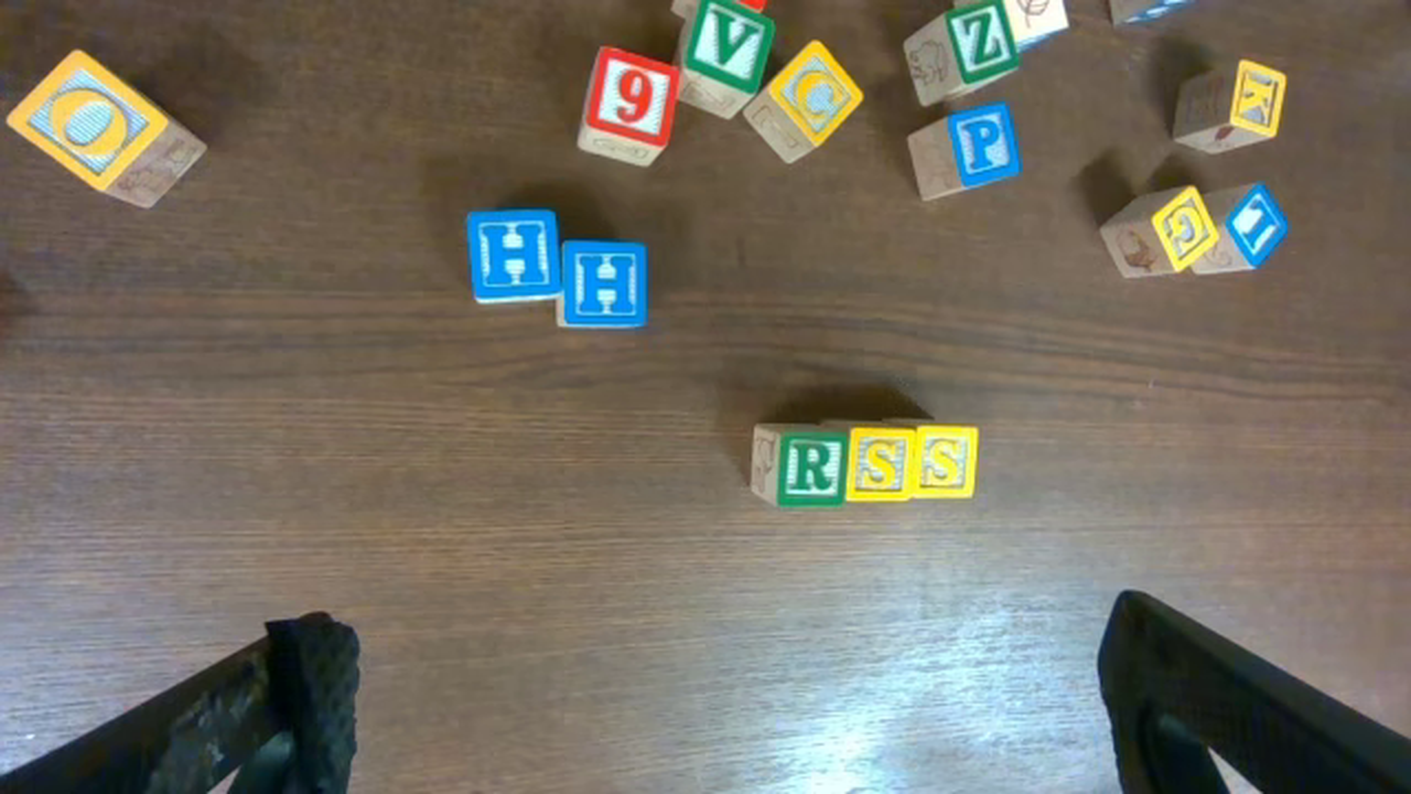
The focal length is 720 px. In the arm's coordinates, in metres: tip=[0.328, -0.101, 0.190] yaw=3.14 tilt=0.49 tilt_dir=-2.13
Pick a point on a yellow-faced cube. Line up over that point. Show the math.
Yellow-faced cube: at (95, 124)
Where the gripper would land: (568, 459)
Gap right in the picture: about -0.144 m
Gap up in the picture: about 0.110 m
Picture right, in the arm's axes = (cos(yaw), sin(yaw)) = (cos(3.14), sin(3.14)) = (-1.000, 0.002)
Picture up, in the arm's axes = (-sin(yaw), cos(yaw)) = (-0.002, -1.000)
Move = gap right * picture right + gap up * picture up = -0.144 * (-1.000, 0.002) + 0.110 * (-0.002, -1.000) = (0.144, -0.110) m
New position = tip + move = (0.328, -0.101) + (0.144, -0.110) = (0.472, -0.211) m
Distance to move = sqrt(0.144^2 + (-0.110)^2) = 0.181 m
Already lined up (within 0.02 m)? 0.181 >= 0.02, so no
